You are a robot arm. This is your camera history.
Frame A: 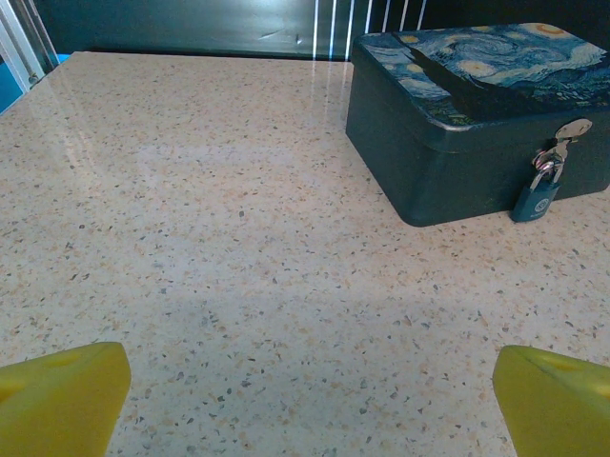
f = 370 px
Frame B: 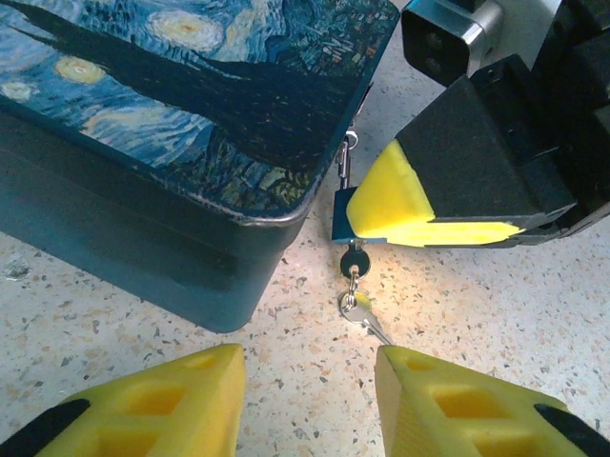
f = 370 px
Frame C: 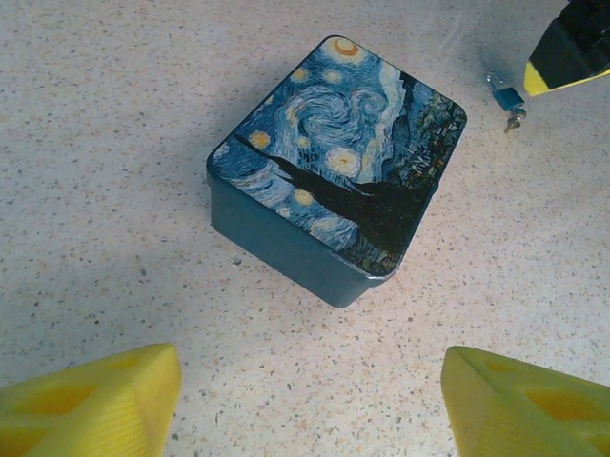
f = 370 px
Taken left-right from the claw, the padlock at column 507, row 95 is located 223 mm right.
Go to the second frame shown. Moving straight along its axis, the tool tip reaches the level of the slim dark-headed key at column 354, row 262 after 73 mm.
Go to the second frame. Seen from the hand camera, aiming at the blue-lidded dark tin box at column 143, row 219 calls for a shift up.
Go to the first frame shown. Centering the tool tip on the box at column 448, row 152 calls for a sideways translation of 72 mm right.
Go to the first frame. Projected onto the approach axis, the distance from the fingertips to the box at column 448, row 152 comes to 125 mm.
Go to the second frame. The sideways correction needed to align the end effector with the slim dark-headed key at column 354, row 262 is 20 mm right.
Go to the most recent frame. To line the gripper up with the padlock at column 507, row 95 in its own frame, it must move 17 mm up.
